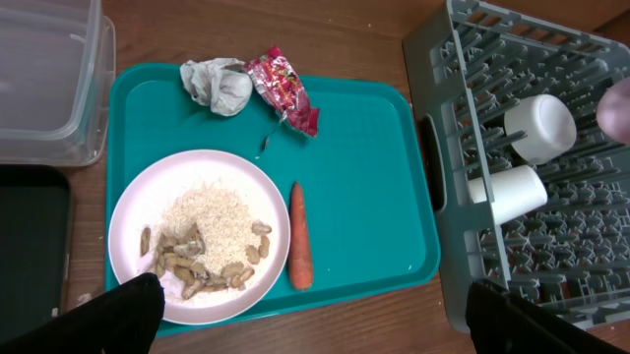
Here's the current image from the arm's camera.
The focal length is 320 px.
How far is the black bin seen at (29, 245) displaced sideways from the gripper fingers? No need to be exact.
11 in to the left
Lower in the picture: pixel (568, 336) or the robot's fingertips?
pixel (568, 336)
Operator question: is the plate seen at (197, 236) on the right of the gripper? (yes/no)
no
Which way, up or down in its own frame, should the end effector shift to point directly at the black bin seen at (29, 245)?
down
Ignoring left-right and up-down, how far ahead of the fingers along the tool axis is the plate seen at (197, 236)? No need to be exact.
around 8 in
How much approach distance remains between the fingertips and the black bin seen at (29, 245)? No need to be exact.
around 7 in
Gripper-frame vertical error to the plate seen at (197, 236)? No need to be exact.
5 in down
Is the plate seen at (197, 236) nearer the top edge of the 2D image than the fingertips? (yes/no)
yes
